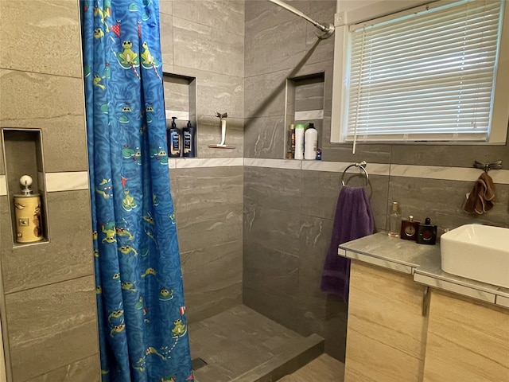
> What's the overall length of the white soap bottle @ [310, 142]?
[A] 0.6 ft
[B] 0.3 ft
A
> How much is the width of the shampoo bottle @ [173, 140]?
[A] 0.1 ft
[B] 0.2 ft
B
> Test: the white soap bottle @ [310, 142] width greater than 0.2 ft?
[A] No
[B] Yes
B
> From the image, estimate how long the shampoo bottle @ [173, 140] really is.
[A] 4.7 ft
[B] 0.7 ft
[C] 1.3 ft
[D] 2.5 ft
B
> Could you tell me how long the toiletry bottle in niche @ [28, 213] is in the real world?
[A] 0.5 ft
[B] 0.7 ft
B
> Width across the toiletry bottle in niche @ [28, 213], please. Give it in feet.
0.3 ft
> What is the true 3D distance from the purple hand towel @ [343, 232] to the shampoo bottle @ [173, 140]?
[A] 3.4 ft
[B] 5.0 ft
A
